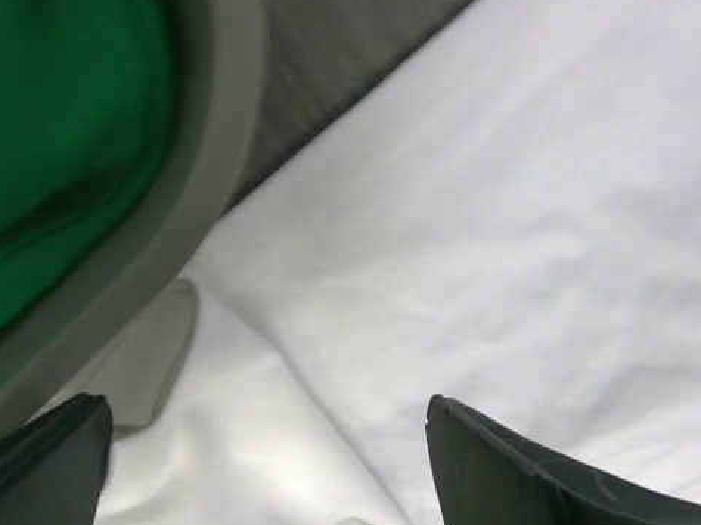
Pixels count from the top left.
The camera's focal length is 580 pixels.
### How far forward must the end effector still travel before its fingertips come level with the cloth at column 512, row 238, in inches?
3.1 in

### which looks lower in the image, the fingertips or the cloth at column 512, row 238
the fingertips

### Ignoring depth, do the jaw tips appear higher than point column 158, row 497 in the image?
yes

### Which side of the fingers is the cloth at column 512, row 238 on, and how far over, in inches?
3.5 in right

